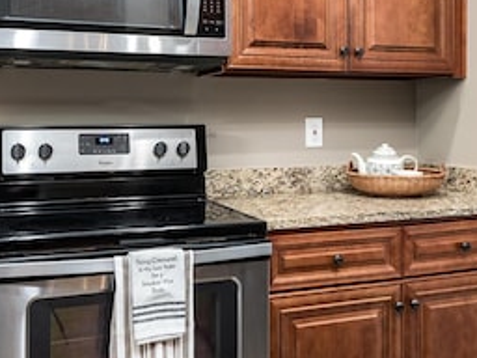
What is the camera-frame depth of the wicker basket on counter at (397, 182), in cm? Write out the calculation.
Edges: (347, 182), (446, 177)
Real size parallel to the image plane ≈ 36.5 cm
Size in pixels = √((446 − 347)² + (182 − 177)²) = 99 px
Focal length ≈ 600 px
Depth = focal length × real size ÷ size in pixels = 600 × 36.5 ÷ 99 = 221.2 cm
